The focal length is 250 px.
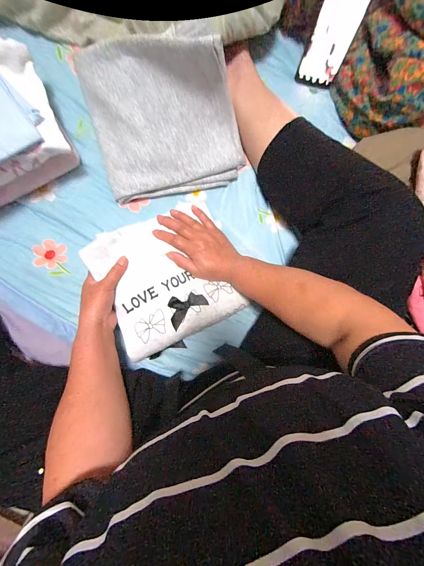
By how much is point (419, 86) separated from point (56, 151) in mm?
579

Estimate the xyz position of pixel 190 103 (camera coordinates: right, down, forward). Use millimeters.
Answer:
(-36, -300, 412)

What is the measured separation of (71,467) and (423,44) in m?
0.77

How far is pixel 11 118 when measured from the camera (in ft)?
1.07

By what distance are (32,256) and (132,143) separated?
0.852 ft

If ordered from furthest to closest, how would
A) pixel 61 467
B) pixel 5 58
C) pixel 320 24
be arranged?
pixel 320 24
pixel 5 58
pixel 61 467

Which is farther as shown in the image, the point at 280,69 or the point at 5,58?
the point at 280,69

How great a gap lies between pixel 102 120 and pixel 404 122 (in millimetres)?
521

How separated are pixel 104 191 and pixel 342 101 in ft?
1.60

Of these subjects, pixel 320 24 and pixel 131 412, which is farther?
pixel 320 24

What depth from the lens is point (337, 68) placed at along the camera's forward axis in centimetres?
47.4

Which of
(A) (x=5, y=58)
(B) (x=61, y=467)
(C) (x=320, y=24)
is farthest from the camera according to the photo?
(C) (x=320, y=24)

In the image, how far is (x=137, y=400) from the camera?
378 millimetres

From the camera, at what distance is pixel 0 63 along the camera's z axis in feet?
1.13

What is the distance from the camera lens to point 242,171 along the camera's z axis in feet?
1.56

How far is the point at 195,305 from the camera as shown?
0.43 meters

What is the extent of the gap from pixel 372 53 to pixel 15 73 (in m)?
0.57

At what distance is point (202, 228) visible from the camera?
0.44m

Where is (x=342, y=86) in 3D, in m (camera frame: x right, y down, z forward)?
(0.253, -0.380, 0.474)

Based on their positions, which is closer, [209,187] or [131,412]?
[131,412]

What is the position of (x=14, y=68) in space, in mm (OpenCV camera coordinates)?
(-287, -311, 356)

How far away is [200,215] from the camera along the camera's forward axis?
1.478 feet

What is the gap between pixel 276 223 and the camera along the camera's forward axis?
1.575ft
